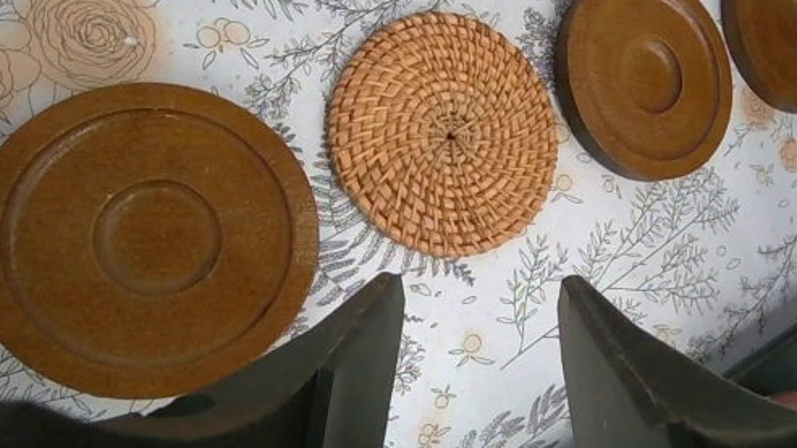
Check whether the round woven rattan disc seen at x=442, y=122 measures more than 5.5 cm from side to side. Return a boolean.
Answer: true
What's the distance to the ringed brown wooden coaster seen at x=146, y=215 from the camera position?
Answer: approximately 21.8 cm
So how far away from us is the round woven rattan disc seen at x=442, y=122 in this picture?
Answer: approximately 27.2 cm
